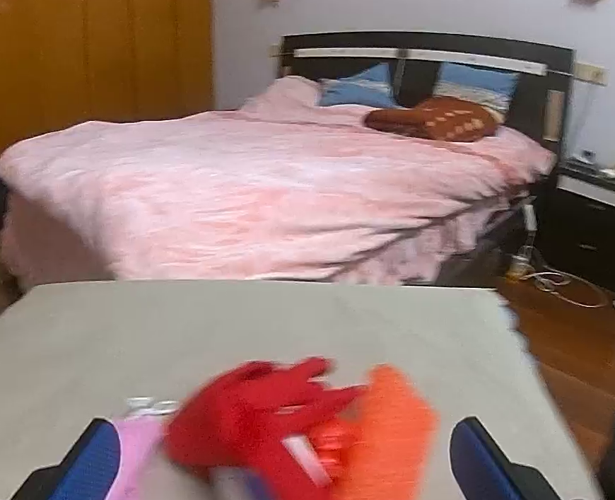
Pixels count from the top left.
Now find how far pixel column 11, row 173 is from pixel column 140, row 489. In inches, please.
54.9
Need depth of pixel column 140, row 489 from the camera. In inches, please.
9.1
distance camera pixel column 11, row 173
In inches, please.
47.9
